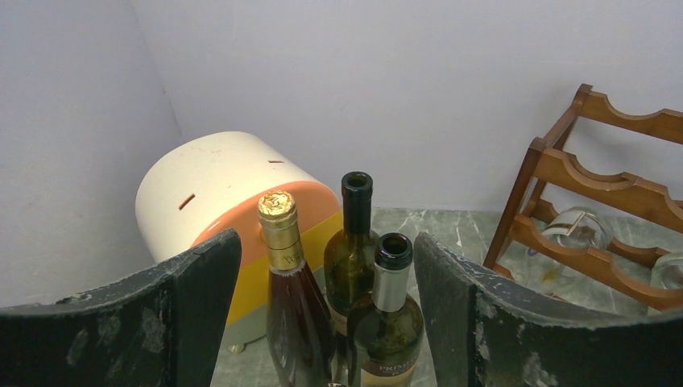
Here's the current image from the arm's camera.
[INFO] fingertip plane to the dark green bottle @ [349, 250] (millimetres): 100
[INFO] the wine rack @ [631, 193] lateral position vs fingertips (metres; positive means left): -0.313
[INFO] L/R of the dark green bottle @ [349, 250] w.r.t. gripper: right
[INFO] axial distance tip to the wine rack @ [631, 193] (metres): 0.154
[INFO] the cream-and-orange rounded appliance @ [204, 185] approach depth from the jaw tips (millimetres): 175
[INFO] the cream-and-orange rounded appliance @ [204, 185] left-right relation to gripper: left
